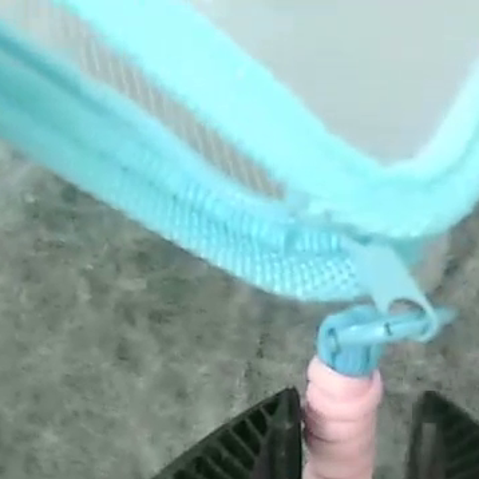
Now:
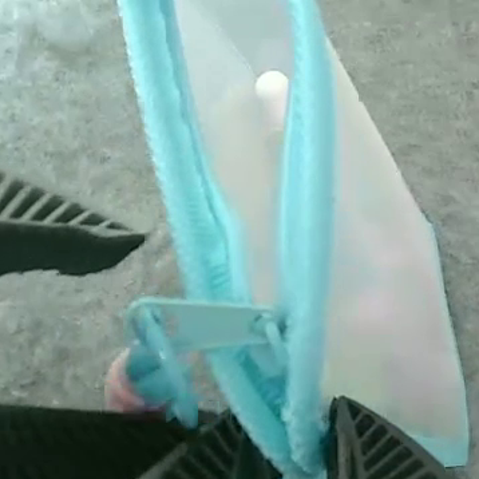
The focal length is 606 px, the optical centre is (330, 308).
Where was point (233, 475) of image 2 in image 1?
on the gripper
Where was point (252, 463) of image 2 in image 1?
on the gripper
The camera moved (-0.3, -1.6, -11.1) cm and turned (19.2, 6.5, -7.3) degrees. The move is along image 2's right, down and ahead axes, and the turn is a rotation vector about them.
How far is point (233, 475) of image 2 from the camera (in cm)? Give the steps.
In image 1: it moves with the camera, so can't triangulate
Depth by eye ≈ 10.6 cm
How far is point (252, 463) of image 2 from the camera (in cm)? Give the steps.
In image 1: it moves with the camera, so can't triangulate
Depth by eye ≈ 11.9 cm
